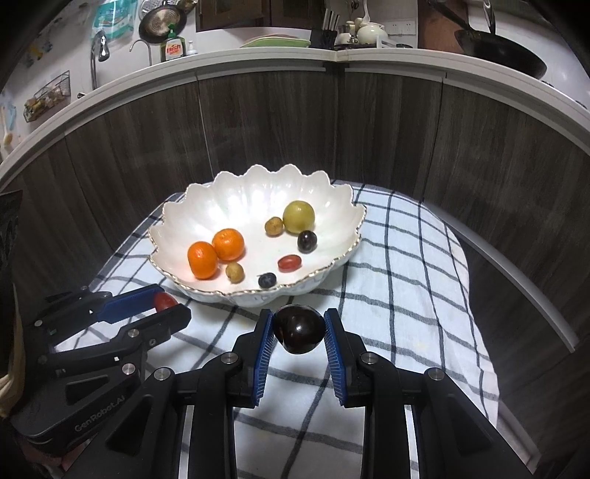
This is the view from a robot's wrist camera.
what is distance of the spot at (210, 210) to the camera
357 millimetres.
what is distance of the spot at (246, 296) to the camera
183 millimetres.
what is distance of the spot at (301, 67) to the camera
507 millimetres.
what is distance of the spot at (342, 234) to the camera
288 millimetres.
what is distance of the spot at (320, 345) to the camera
212 millimetres.
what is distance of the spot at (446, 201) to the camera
453 millimetres.
